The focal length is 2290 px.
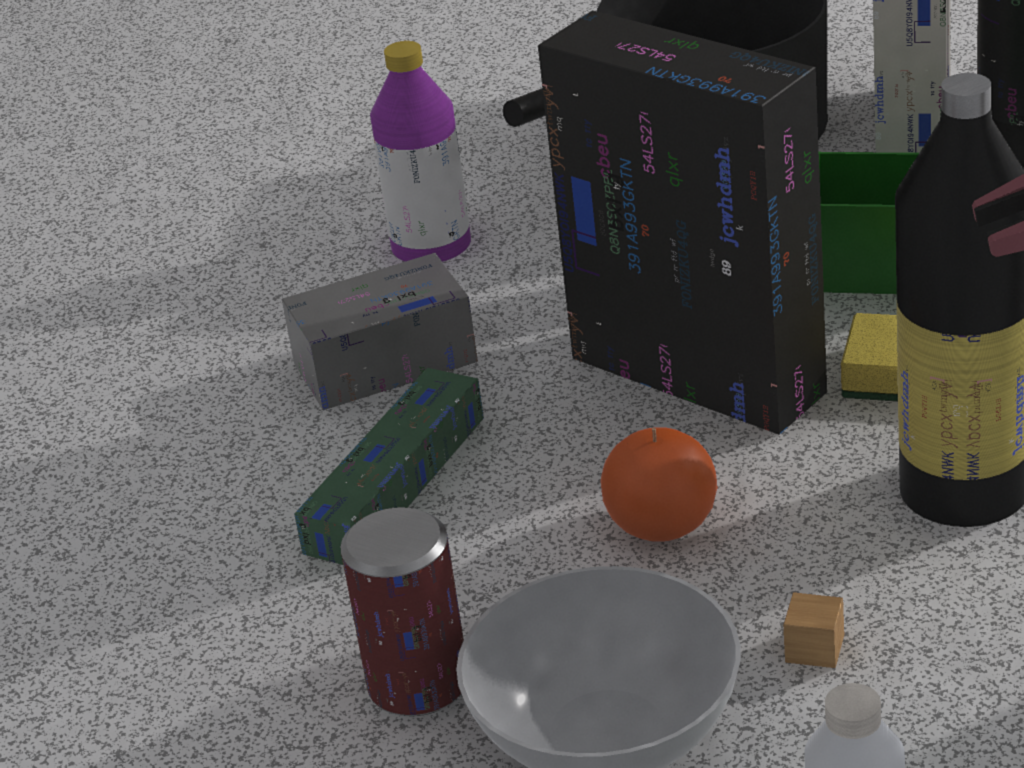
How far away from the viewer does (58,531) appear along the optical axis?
1649 mm

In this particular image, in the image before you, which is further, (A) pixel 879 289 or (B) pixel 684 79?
(A) pixel 879 289

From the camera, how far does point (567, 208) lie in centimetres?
167.6

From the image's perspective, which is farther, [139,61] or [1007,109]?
[139,61]

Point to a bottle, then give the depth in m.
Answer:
(959, 322), 1.451 m

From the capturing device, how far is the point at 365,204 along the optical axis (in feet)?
6.543

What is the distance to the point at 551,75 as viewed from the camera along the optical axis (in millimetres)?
1616

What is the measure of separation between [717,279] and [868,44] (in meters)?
0.615

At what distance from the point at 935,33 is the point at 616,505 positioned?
1.752 feet

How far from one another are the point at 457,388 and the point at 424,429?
5.3 cm

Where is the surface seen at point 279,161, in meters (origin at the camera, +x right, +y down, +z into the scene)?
(-0.211, -0.202, 2.077)

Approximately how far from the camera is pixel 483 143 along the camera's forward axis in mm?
2063

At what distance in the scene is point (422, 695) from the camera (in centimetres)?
143.2

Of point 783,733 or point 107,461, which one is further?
point 107,461

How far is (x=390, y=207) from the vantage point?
188.4 centimetres

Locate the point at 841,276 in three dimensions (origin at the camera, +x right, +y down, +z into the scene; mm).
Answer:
(257, -84, 1788)

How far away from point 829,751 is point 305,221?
2.914 ft

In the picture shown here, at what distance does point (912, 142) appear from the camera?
1.883 m
